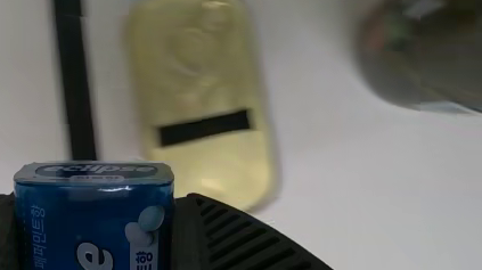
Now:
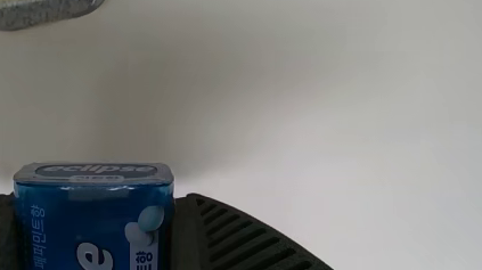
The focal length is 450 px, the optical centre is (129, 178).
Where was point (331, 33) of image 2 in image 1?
[403, 202]
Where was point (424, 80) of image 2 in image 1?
[476, 233]
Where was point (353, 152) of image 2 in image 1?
out of view
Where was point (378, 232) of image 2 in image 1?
out of view
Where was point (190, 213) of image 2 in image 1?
on the gripper
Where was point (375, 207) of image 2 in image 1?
out of view
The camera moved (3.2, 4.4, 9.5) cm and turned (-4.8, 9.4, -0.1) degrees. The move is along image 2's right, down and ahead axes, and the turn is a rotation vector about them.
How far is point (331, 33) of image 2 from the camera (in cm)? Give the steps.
In image 1: (403, 202)
Lens distortion: small
With the camera's turn undone = (403, 202) rotated by (4.8, -9.4, 0.1) degrees = (310, 164)
Disparity in y = 164 - 33 = 131 px
Pixels from centre = 164 - 178 = -14 px
Depth = (focal length · move down - pixels from centre · move ahead) / disparity = (450 · 4.4 - (-14) · 9.5) / 131 = (1980 - (-133)) / 131 = 2113 / 131 = 16.1 cm
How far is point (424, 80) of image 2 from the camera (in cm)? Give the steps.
In image 1: (476, 233)
Lens distortion: too large to triangulate
Estimated depth ≈ 16.1 cm
